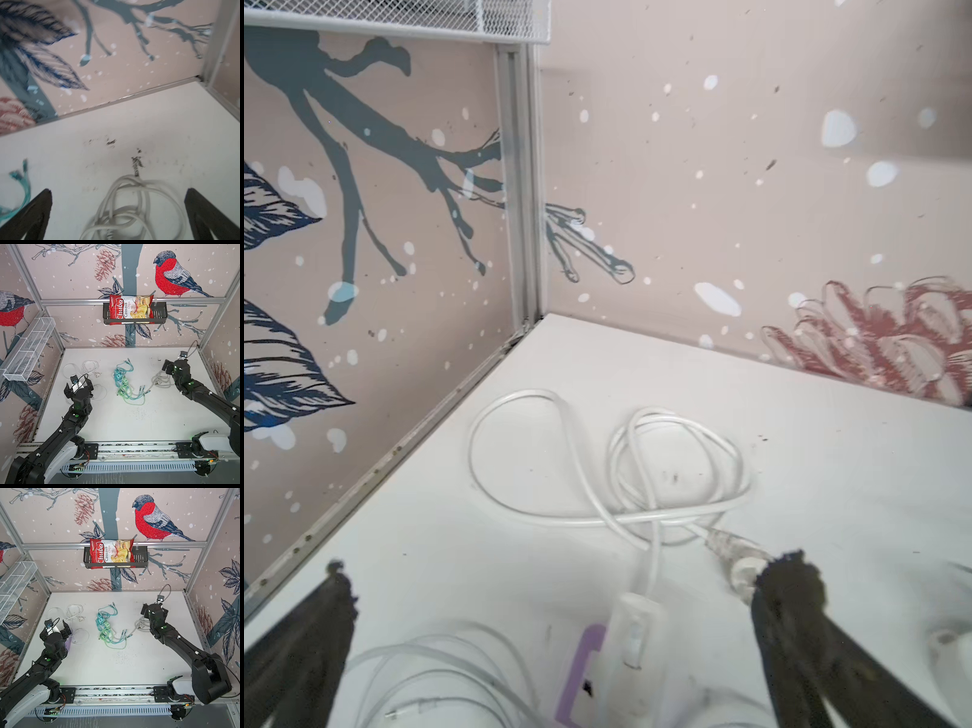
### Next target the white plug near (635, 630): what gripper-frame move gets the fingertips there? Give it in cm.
Right: 4.0 centimetres; down: 9.9 centimetres; forward: 5.1 centimetres

